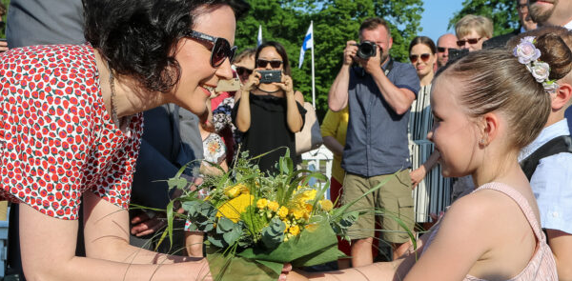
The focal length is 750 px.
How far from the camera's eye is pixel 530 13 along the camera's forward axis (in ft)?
13.2

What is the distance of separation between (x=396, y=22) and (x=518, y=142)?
146ft

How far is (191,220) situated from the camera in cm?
208

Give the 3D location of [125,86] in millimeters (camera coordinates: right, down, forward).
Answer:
(-442, -149, 2060)

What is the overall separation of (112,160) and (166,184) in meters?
0.52

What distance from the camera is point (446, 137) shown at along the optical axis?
231cm

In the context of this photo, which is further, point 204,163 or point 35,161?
point 204,163

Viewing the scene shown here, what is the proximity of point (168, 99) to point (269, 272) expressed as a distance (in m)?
0.58

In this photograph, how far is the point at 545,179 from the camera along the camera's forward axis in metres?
2.81

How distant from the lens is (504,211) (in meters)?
2.16

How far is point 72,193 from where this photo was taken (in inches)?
72.9

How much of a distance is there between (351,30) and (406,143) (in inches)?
1493

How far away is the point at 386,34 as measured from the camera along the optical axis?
6919mm

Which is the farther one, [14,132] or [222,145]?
[222,145]

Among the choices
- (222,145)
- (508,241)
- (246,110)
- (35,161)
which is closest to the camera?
(35,161)

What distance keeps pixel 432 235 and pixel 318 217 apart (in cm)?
40

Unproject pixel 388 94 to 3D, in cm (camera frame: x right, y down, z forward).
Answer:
(88, -40, 656)

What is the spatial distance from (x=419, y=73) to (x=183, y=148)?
4974mm

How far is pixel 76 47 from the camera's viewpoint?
6.66 ft

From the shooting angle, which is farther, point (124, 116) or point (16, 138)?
point (124, 116)

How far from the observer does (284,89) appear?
6.84m

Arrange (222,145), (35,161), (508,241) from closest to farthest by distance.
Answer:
(35,161)
(508,241)
(222,145)

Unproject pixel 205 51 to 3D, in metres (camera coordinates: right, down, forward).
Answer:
(-0.23, -0.25, 2.12)
